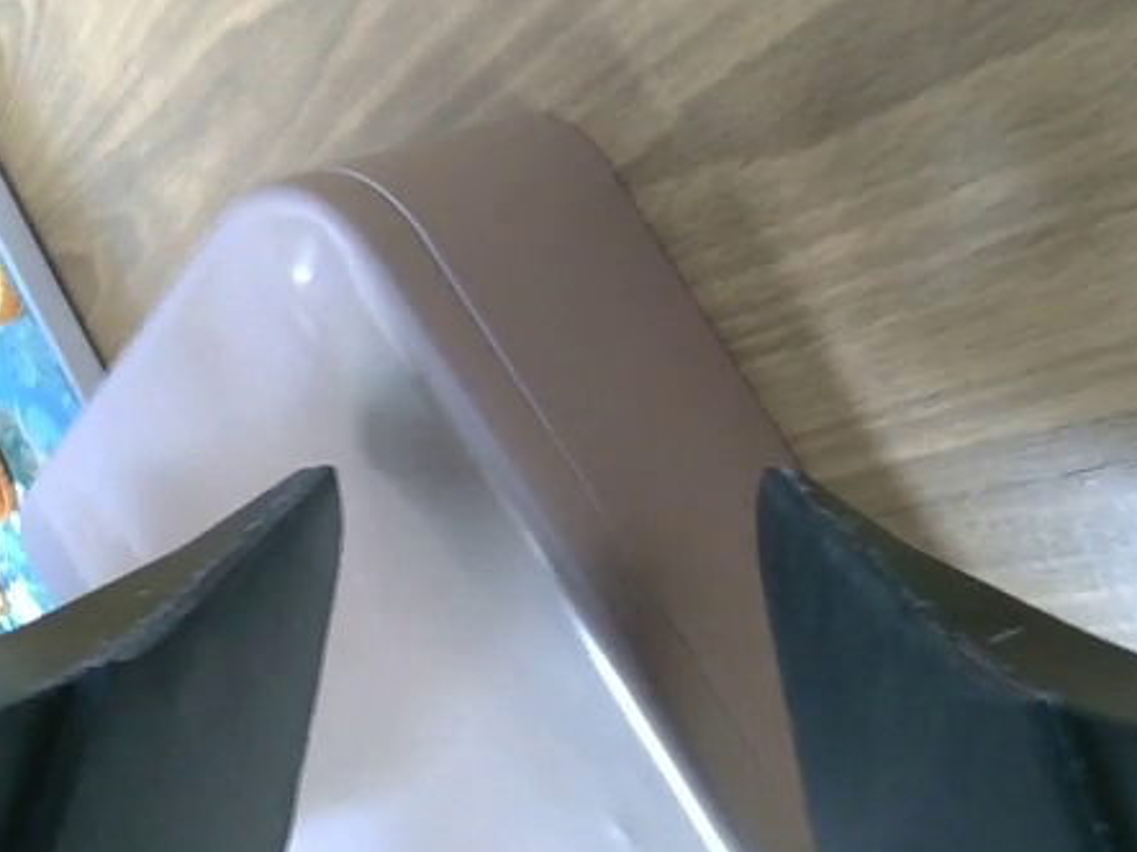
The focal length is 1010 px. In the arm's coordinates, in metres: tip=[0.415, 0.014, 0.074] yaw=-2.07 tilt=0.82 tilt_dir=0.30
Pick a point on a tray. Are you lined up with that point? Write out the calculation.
Tray: at (24, 375)
Going straight down, the gripper lands at: (540, 548)
Error right in the picture ≈ -0.265 m
Error up in the picture ≈ -0.032 m, after correcting for the viewing angle (in raw pixels, the point is above the landing spot)
Picture right, in the arm's axes = (cos(yaw), sin(yaw)) = (cos(-2.07), sin(-2.07)) = (-0.479, -0.878)
Picture up, in the arm's axes = (-sin(yaw), cos(yaw)) = (0.878, -0.479)
Move = error right * picture right + error up * picture up = -0.265 * (-0.479, -0.878) + (-0.032) * (0.878, -0.479) = (0.099, 0.248) m
Goal = tip + move = (0.415, 0.014) + (0.099, 0.248) = (0.514, 0.262) m
Distance to move = sqrt(0.099^2 + 0.248^2) = 0.267 m
Lined up (within 0.02 m)? 0.267 >= 0.02, so no
